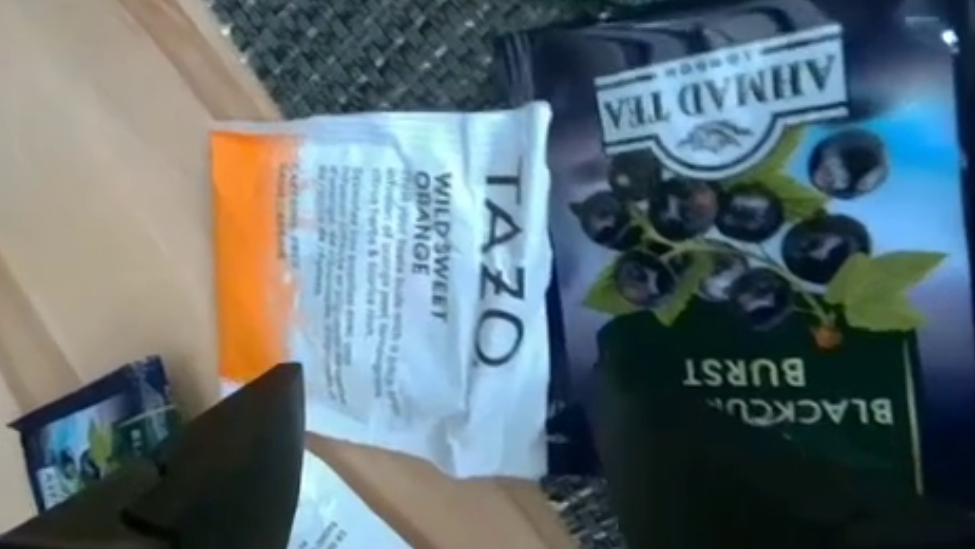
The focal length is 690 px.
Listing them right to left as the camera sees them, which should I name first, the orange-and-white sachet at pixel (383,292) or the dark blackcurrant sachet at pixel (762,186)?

the dark blackcurrant sachet

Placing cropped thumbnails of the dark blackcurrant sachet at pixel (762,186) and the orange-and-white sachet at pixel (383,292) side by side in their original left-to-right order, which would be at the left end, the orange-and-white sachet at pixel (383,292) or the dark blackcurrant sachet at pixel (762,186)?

the orange-and-white sachet

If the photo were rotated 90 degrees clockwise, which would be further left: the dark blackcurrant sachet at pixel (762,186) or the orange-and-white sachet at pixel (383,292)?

the orange-and-white sachet

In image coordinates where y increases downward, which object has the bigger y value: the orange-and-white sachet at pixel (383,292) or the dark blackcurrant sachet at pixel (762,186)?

the orange-and-white sachet

